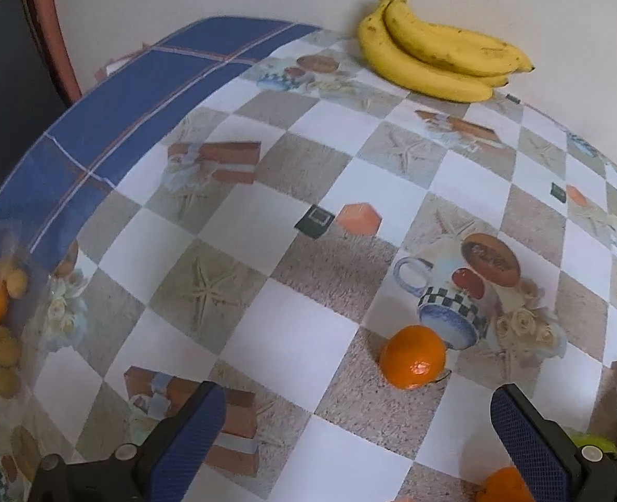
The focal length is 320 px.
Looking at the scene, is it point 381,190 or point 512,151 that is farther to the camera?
point 512,151

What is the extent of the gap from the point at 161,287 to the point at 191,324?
1.52 inches

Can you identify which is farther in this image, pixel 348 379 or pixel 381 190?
pixel 381 190

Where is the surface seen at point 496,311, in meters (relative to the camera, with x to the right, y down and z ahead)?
(0.131, 0.040, 0.192)

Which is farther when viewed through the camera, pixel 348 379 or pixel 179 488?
pixel 348 379

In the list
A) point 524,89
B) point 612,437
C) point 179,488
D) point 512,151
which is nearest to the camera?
point 179,488

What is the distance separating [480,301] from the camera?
0.20 meters

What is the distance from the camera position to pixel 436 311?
0.638 ft

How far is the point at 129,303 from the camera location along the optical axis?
0.20 meters

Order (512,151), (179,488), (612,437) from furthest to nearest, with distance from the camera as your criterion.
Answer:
(512,151) > (612,437) > (179,488)

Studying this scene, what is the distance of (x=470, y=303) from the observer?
0.641 feet

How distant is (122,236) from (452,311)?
0.850 ft

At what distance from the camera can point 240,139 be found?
0.28 m

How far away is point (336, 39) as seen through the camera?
38.6cm

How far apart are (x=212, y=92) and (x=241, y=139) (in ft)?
0.34

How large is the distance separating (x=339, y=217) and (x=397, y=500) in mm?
194

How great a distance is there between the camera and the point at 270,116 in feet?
0.95

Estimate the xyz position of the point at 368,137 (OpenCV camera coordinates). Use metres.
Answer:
(0.051, -0.103, 0.272)

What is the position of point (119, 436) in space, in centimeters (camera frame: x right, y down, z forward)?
(-13.2, 11.5, 15.8)

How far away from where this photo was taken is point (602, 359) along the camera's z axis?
0.17 metres

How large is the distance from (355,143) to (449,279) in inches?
5.63

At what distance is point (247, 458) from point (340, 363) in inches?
3.21

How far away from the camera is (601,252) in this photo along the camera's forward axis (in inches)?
8.41
